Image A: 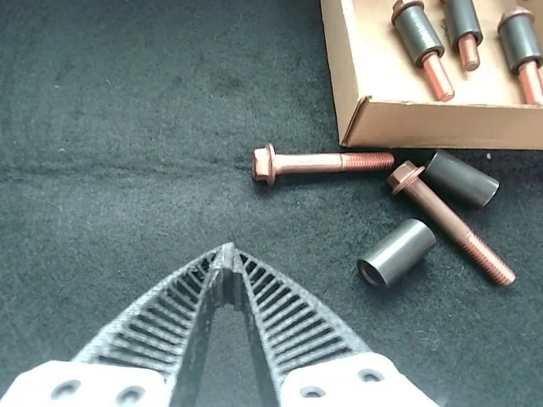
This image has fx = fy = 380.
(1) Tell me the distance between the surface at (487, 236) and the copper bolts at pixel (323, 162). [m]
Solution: 0.087
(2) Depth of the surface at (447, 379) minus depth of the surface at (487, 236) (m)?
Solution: -0.028
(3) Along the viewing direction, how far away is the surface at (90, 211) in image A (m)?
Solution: 0.176
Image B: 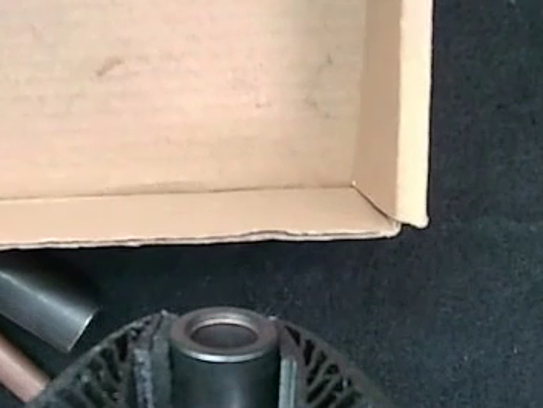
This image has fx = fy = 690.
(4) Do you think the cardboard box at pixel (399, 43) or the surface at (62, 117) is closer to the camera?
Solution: cardboard box at pixel (399, 43)
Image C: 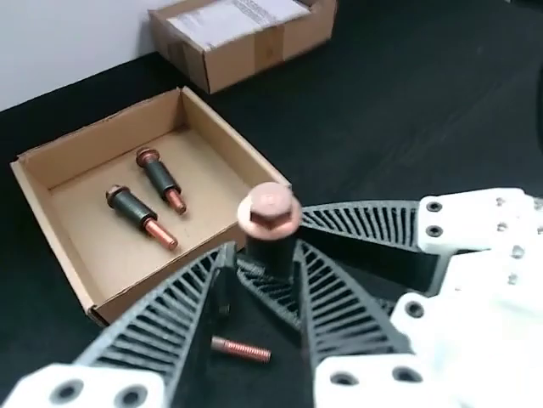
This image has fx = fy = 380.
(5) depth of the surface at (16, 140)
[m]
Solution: 0.411
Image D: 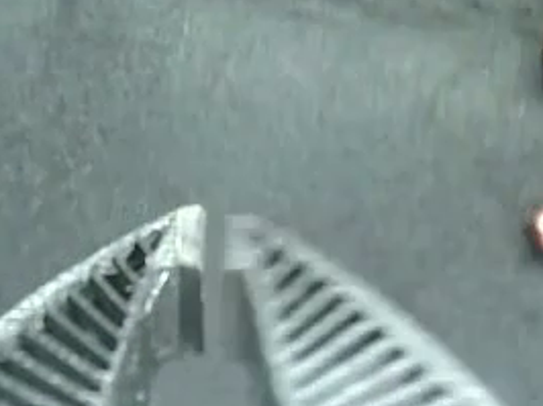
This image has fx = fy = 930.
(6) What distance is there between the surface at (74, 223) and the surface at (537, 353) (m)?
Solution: 0.106
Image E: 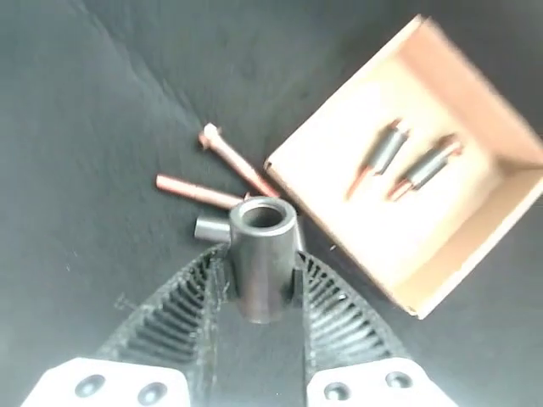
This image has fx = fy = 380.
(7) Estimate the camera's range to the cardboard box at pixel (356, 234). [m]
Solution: 0.298
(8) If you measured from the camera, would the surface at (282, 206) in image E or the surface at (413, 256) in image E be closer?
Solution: surface at (282, 206) in image E
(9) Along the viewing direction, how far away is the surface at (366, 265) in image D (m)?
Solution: 0.212
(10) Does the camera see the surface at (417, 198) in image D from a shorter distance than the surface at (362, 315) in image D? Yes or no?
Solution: No.
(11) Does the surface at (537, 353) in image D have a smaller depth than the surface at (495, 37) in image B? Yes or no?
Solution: No.
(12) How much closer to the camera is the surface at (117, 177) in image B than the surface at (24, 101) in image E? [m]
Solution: 0.117
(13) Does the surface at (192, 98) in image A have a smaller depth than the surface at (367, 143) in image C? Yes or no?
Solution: Yes.
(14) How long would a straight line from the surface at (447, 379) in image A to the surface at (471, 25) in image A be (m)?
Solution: 0.189
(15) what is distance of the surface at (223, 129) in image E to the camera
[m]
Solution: 0.307
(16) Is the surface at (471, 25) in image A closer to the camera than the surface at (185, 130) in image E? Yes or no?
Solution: Yes.
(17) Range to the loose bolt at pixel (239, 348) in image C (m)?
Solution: 0.260
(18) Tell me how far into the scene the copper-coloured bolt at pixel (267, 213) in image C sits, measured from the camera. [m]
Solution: 0.111
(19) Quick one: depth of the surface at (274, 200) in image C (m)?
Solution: 0.113
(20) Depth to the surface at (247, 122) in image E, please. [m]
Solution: 0.310
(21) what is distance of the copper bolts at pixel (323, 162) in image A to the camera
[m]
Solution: 0.187
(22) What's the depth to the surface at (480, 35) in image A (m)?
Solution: 0.222
